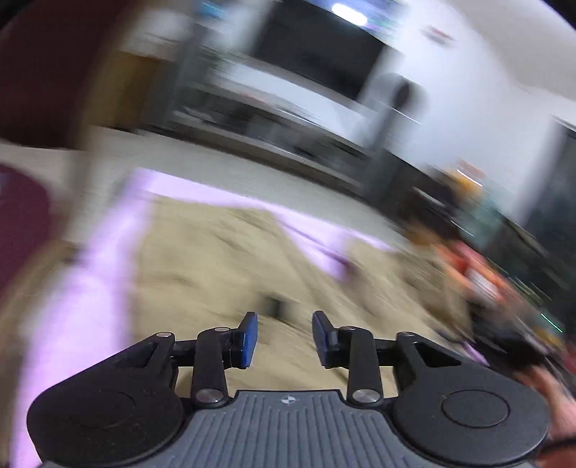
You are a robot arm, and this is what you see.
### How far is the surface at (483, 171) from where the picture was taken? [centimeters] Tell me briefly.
Approximately 250.5cm.

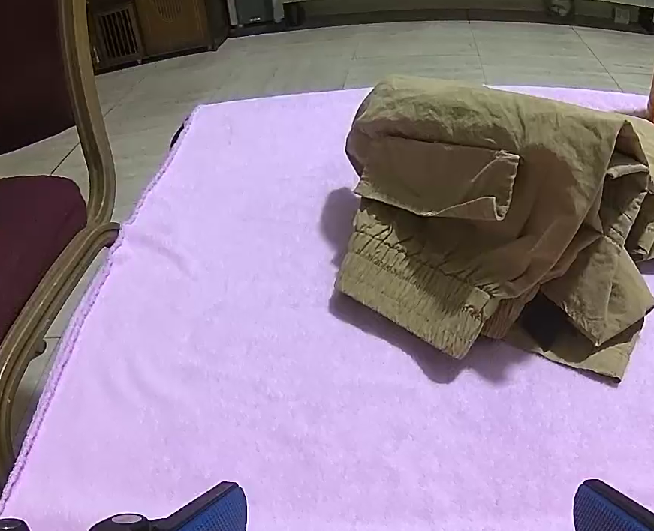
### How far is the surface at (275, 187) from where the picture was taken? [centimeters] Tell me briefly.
Approximately 53.6cm.

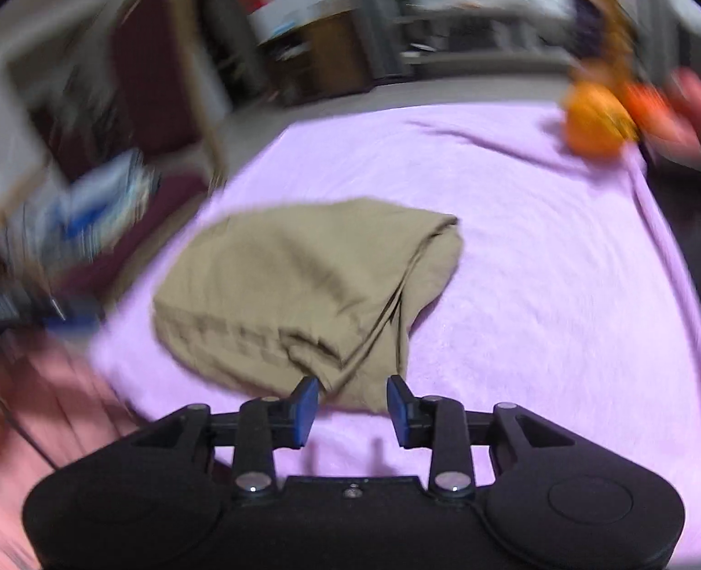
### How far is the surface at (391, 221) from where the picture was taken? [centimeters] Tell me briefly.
Approximately 29.8cm.

